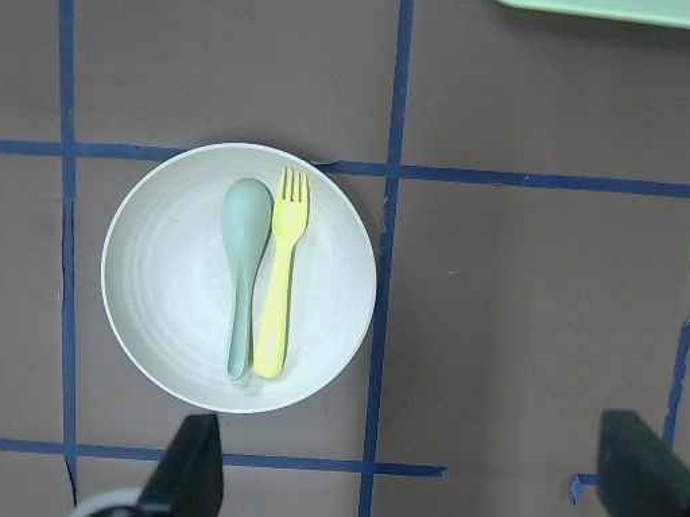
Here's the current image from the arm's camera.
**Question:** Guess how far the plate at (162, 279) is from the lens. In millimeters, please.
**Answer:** 476 mm.

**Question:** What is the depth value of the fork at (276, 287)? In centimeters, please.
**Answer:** 46.9 cm.

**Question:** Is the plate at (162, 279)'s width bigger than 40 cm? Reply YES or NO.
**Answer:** NO.

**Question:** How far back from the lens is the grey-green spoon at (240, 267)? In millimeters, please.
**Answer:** 468 mm.

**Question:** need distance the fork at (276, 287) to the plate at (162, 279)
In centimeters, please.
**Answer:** 8.8 cm.

